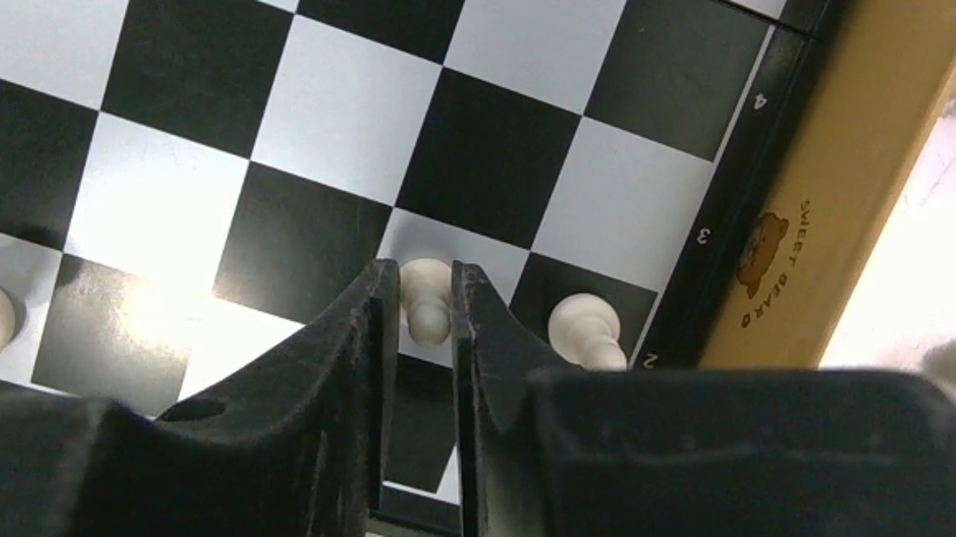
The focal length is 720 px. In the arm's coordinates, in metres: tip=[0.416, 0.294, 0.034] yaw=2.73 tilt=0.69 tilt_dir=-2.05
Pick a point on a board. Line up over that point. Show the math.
Board: pixel (185, 53)
Going straight down, the gripper lands at: (424, 272)
Offset right in the picture ≈ -0.049 m
Offset up in the picture ≈ 0.046 m
Picture right, in the arm's axes = (cos(yaw), sin(yaw)) = (cos(2.73), sin(2.73)) = (-0.916, 0.400)
Picture up, in the arm's axes = (-sin(yaw), cos(yaw)) = (-0.400, -0.916)
Move = offset right × picture right + offset up × picture up = -0.049 × (-0.916, 0.400) + 0.046 × (-0.400, -0.916) = (0.026, -0.062) m
New position = tip + move = (0.416, 0.294) + (0.026, -0.062) = (0.442, 0.232) m
Length of the move = √(0.026² + (-0.062)²) = 0.067 m
Already lined up (within 0.02 m)? 0.067 ≥ 0.02, so no
